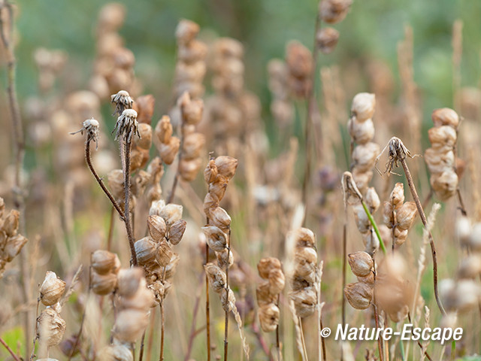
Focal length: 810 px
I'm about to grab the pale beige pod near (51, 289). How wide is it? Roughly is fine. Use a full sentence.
The pale beige pod near (51, 289) measures 9 mm across.
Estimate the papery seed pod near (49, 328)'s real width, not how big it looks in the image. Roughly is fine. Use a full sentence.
The width of the papery seed pod near (49, 328) is 11 mm.
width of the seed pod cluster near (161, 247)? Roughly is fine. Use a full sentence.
The seed pod cluster near (161, 247) has a width of 18 mm.
